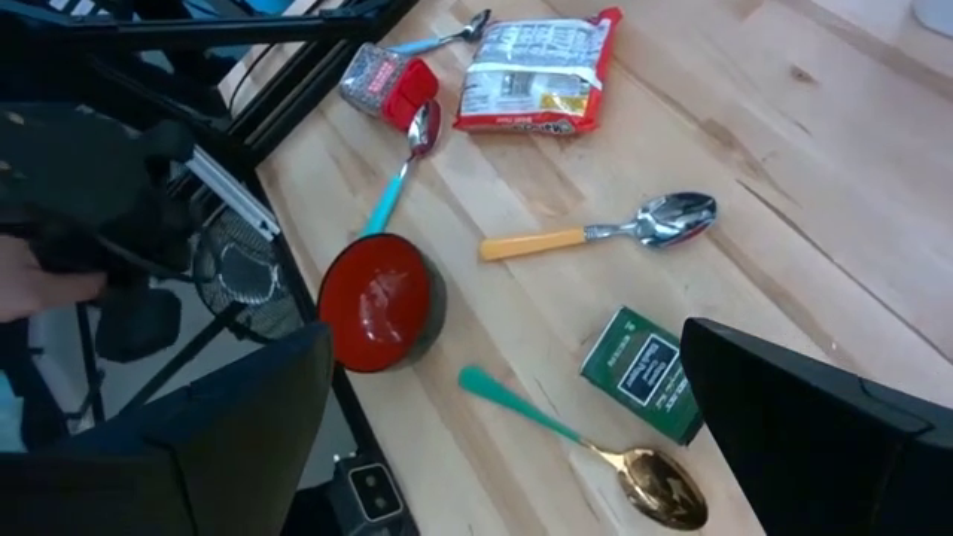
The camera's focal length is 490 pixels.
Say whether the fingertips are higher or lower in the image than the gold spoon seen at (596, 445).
higher
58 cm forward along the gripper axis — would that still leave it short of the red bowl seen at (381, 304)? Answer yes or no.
no
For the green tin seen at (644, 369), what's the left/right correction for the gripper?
10.1 cm right
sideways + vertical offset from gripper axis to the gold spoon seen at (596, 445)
7.8 cm right, 18.8 cm down
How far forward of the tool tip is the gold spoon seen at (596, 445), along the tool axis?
18.4 cm
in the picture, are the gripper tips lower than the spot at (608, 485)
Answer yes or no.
no
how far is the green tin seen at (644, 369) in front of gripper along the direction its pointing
17.8 cm
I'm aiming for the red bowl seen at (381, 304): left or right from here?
left
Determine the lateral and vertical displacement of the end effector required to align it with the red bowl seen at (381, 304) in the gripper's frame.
9.0 cm left, 12.5 cm down
